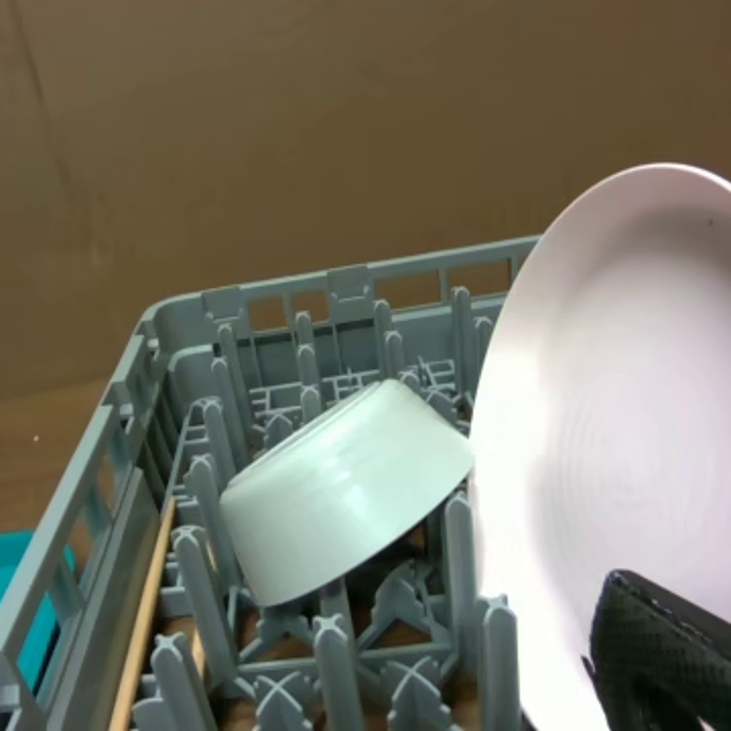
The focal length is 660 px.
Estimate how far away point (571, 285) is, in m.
0.259
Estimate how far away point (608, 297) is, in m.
0.243
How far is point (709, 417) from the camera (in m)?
0.198
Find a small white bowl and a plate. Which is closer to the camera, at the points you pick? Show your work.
Small white bowl: at (352, 480), depth: about 23.9 cm
Plate: at (677, 417), depth: about 21.0 cm
Depths: 21.0 < 23.9
Closer to the camera: plate
